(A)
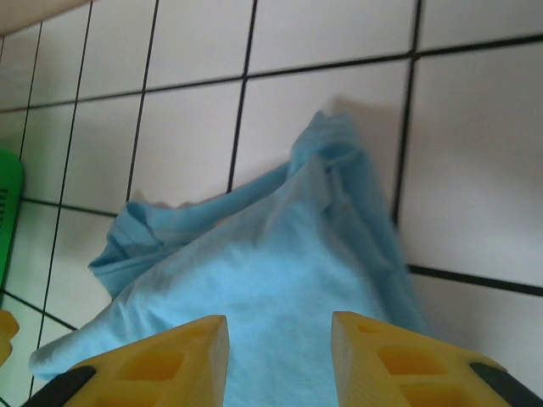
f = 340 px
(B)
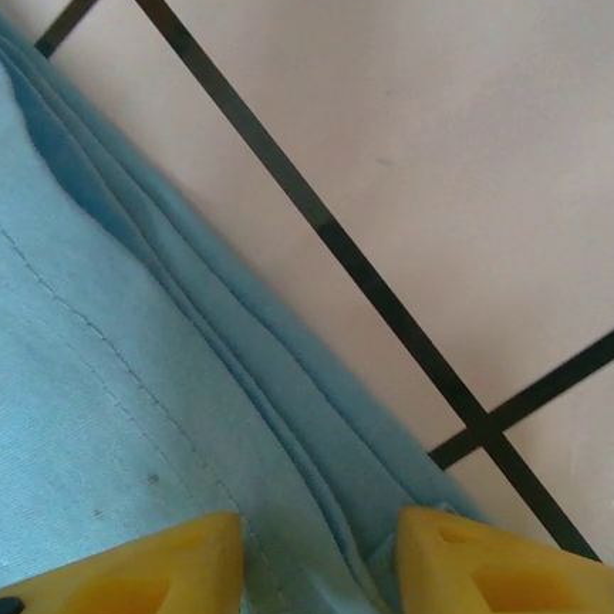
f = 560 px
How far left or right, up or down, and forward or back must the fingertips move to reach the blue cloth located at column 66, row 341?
left: 4.5 cm, then up: 2.6 cm, then forward: 2.0 cm
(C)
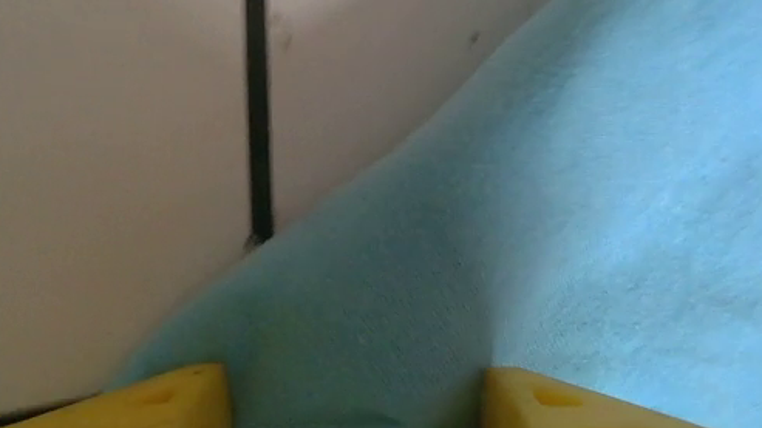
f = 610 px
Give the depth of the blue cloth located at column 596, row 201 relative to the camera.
about 9.8 cm
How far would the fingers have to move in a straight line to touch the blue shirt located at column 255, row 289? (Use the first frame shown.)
about 5.1 cm
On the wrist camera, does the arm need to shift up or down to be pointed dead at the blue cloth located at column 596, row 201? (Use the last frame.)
up
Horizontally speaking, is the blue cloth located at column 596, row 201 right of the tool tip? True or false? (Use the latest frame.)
true
